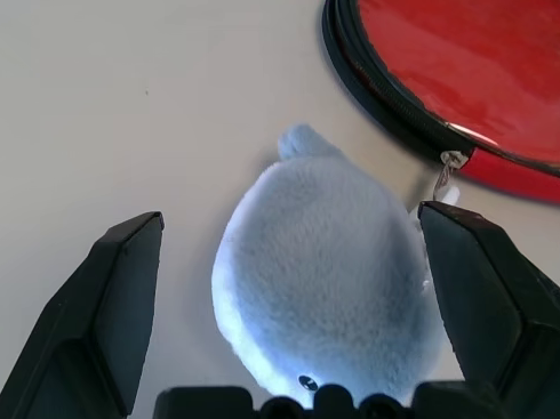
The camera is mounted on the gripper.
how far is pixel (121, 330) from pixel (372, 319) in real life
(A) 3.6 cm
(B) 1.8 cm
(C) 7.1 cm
C
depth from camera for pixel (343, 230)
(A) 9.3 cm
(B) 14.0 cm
B
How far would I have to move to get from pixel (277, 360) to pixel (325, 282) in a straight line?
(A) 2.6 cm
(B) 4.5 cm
A
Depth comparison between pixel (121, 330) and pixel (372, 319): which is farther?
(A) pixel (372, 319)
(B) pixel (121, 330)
A
